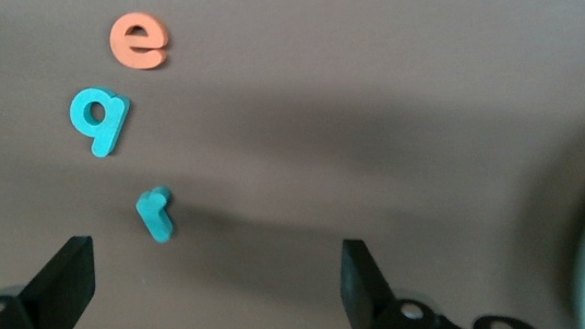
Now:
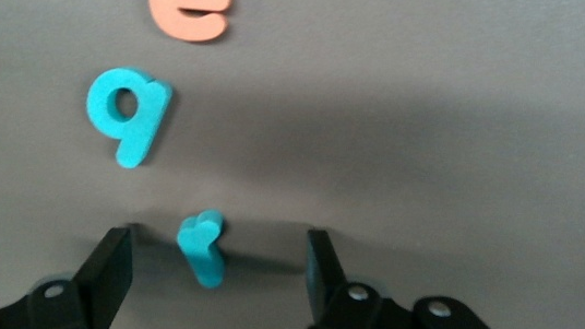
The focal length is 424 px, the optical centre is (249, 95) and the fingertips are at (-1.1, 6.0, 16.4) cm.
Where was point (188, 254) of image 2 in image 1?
[144, 217]
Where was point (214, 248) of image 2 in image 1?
[164, 212]
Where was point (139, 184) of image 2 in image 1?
[109, 168]
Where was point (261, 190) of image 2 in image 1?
[198, 171]
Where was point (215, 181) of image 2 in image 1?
[165, 166]
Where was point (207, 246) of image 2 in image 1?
[158, 212]
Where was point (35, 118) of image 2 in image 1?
[34, 123]
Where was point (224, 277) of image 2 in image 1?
[172, 233]
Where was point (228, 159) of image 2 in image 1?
[173, 149]
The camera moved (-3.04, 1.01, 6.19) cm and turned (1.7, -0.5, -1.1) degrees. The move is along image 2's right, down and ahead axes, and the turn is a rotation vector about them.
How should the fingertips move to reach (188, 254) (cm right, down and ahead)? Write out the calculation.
Same point in image 1: (144, 217)
Lens distortion: small
Corrected for the turn = (144, 217) rotated by (-1.7, 0.5, 1.1) degrees = (145, 228)
Parallax in x = 145 - 188 = -43 px
Pixels from centre = 145 - 249 = -104 px
Depth = (focal length * move right - pixels from centre * move ahead) / parallax = (424 * (-3.04) - (-104) * 6.19) / (-43) = (-1288.96 - (-643.76)) / (-43) = -645.2 / (-43) = 15.0 cm
Right of the camera = (x - centre x) * depth / focal length = (188 - 249) * 15.0 / 424 = -2.2 cm
Down from the camera = (y - centre y) * depth / focal length = (254 - 95) * 15.0 / 424 = 5.6 cm
Offset = (right, down, depth) - fingertips = (-2.2, 5.6, 15.0) - (-1.1, 6.0, 16.4) = (-1.1, -0.4, -1.4) cm
Between the fingers? yes
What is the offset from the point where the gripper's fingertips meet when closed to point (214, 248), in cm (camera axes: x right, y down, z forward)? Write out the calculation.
Same point in image 1: (164, 212)
Lens distortion: small
Corrected for the turn = (164, 212) rotated by (-1.7, 0.5, 1.1) degrees = (165, 224)
Parallax in x = 165 - 214 = -49 px
Pixels from centre = 165 - 249 = -84 px
Depth = (focal length * move right - pixels from centre * move ahead) / parallax = (424 * (-3.04) - (-84) * 6.19) / (-49) = (-1288.96 - (-519.96)) / (-49) = -769 / (-49) = 15.7 cm
Right of the camera = (x - centre x) * depth / focal length = (214 - 249) * 15.7 / 424 = -1.3 cm
Down from the camera = (y - centre y) * depth / focal length = (248 - 95) * 15.7 / 424 = 5.7 cm
Offset = (right, down, depth) - fingertips = (-1.3, 5.7, 15.7) - (-1.1, 6.0, 16.4) = (-0.2, -0.3, -0.7) cm
Between the fingers? yes
